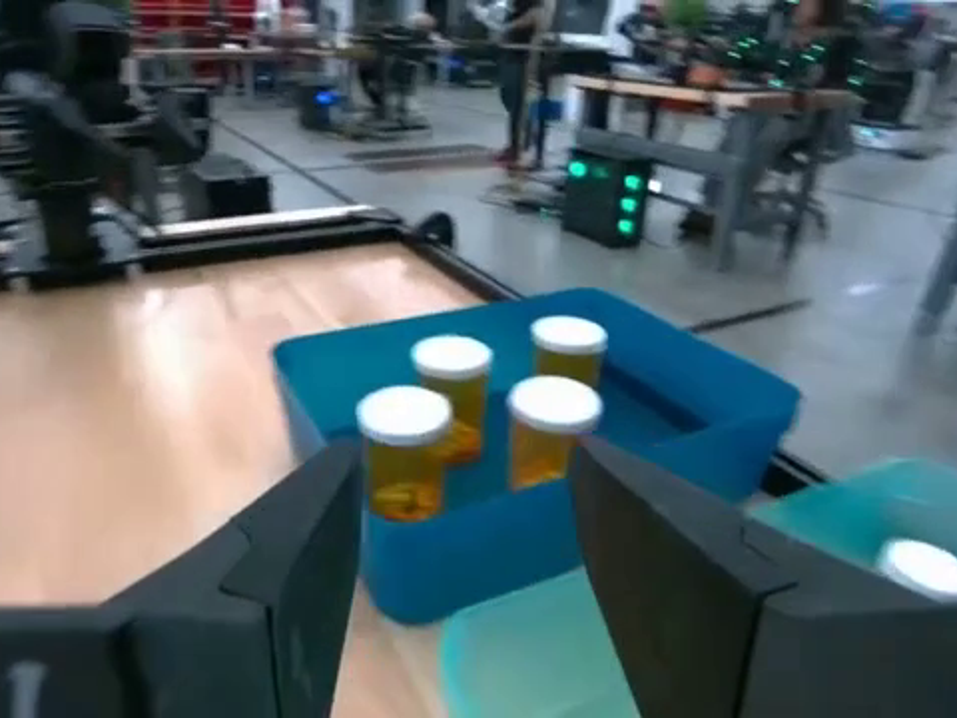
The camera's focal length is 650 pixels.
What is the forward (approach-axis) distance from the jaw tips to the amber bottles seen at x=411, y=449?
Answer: 18.2 centimeters
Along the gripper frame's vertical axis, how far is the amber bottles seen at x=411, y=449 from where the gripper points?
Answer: 9.4 centimeters down
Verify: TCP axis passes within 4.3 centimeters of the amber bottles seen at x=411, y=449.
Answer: nope
